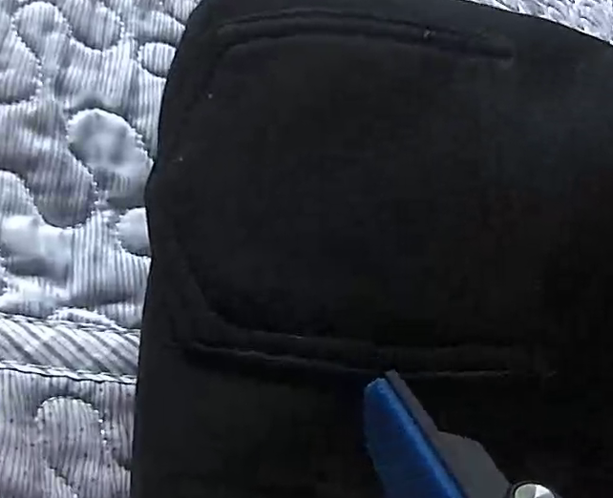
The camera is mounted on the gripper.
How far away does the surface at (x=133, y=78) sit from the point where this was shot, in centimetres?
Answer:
roughly 18.4 centimetres
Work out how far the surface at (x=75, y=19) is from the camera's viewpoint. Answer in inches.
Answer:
roughly 7.1 inches
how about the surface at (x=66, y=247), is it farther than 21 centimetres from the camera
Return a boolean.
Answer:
false
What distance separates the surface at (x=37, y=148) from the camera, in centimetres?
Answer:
roughly 16.0 centimetres
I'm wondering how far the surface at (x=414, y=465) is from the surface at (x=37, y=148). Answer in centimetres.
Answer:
roughly 13.5 centimetres
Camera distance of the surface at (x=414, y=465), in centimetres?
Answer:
roughly 9.5 centimetres
